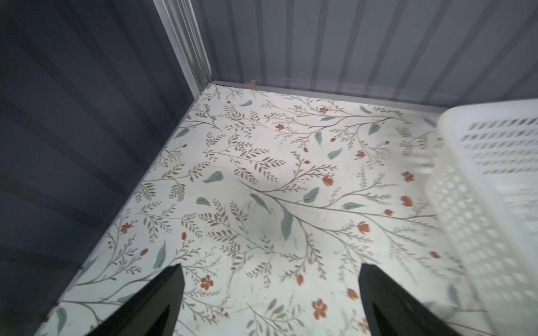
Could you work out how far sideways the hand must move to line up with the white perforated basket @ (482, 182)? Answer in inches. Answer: right 6.9 inches
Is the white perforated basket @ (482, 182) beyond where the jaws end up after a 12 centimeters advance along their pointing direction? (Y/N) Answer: N
